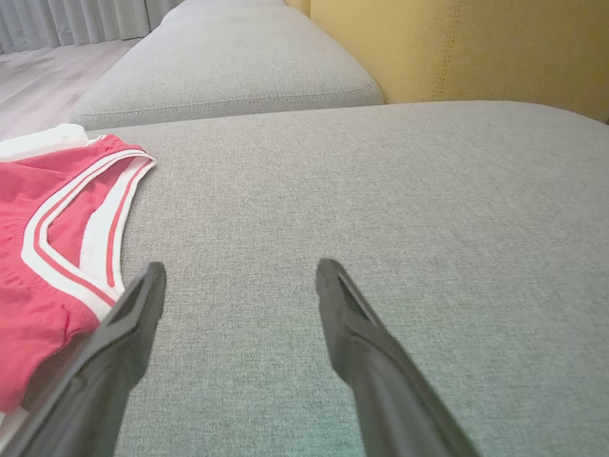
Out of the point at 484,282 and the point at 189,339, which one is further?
the point at 484,282

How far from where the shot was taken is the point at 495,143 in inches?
13.84

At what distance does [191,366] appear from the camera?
16.0cm

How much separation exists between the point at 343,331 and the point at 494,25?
596 mm

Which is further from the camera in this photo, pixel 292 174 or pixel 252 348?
pixel 292 174

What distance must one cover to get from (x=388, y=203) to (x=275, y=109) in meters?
0.427

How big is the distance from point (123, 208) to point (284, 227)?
110 mm

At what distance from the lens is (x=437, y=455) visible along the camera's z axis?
6.2 centimetres

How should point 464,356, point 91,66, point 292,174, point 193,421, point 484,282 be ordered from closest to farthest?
point 193,421 < point 464,356 < point 484,282 < point 292,174 < point 91,66

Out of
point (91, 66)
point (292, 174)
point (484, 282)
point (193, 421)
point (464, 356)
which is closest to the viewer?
point (193, 421)

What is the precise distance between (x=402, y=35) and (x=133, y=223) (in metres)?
0.584

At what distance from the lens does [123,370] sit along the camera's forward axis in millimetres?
72

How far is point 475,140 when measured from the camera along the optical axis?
0.356 m

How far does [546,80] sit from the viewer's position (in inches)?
23.54

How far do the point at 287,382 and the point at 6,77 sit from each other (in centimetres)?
322.8

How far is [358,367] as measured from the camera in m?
0.082

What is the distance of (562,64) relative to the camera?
23.11 inches

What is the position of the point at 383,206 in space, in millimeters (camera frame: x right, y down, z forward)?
(50, -14, 257)

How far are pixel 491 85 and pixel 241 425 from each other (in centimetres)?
60.4

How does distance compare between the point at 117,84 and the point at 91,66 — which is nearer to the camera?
the point at 117,84

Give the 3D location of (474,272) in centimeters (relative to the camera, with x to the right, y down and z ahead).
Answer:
(8.8, 2.4, 21.5)

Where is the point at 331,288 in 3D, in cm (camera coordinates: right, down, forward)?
(0.7, 1.5, 9.8)

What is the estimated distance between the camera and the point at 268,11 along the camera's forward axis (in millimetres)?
1220
